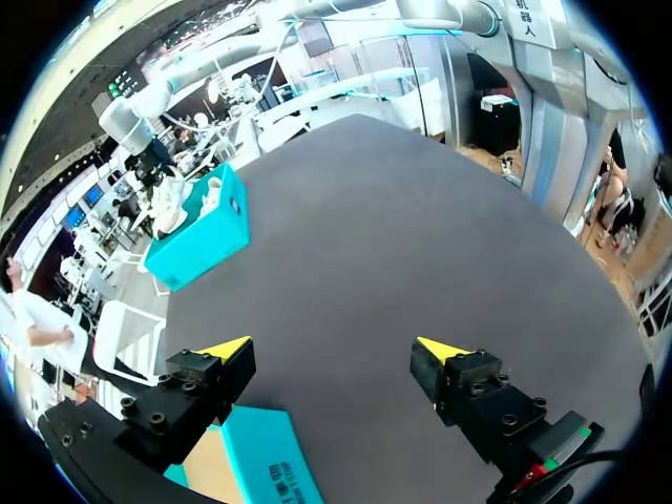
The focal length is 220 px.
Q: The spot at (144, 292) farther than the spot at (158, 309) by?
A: My estimate is 0.35 metres.
